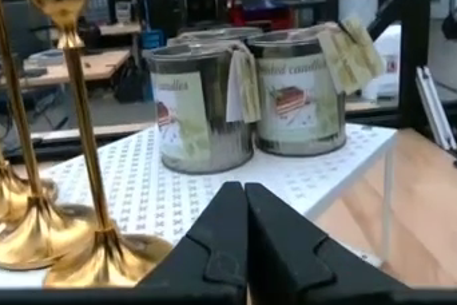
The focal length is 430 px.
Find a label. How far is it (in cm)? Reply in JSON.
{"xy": [179, 100], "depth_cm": 31.2}
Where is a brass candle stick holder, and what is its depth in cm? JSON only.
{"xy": [116, 258], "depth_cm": 19.8}
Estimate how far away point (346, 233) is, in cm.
47.6
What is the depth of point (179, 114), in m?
0.32
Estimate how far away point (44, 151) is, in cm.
78.6
